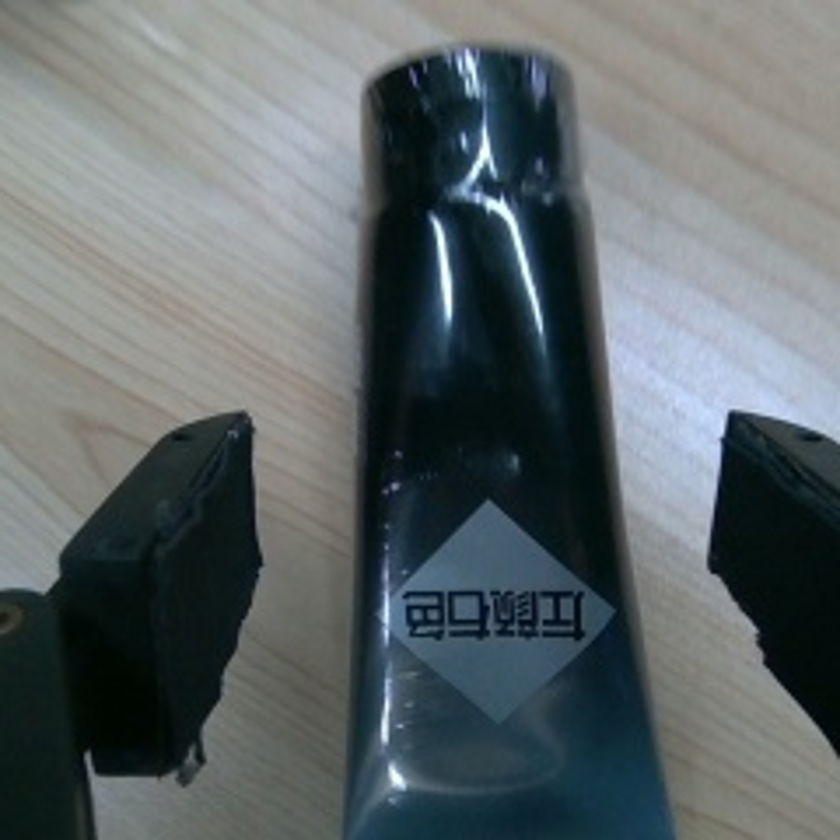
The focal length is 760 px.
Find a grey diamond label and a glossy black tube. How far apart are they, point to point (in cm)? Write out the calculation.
Grey diamond label: pixel (495, 614), depth ~ 12.2 cm
Glossy black tube: pixel (498, 743), depth ~ 11.8 cm
Gap in the image plane ~ 1.9 cm
Depth gap = 12.2 - 11.8 = 0.4 cm
Total distance = sqrt(gap in the image plane**2 + depth gap**2) = sqrt(1.9**2 + 0.4**2) = 1.9 cm
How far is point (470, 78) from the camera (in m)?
0.118
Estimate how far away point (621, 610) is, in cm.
12.3
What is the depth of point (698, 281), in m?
0.152
